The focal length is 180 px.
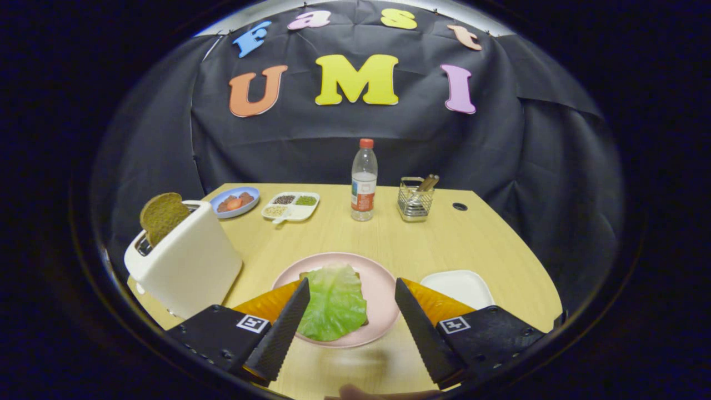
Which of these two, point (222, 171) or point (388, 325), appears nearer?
point (388, 325)

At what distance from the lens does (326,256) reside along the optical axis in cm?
31.2

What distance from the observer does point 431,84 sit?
567mm

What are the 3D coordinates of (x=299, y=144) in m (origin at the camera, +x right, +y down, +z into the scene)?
(-0.277, -0.308, 0.730)

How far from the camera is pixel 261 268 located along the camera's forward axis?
302 mm

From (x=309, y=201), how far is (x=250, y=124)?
56.3 cm

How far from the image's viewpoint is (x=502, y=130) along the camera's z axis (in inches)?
24.31

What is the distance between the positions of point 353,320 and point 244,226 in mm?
404

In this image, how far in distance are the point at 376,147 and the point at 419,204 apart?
1.380ft

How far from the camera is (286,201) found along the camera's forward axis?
0.533 m

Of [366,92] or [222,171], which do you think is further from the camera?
[222,171]

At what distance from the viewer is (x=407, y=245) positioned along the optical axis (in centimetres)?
39.4

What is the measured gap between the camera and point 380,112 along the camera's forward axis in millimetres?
669

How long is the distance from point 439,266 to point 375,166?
0.971 ft

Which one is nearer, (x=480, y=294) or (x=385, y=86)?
(x=480, y=294)

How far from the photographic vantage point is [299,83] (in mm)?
573

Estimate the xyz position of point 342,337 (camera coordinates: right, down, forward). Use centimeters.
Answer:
(-2.5, 21.0, 17.7)
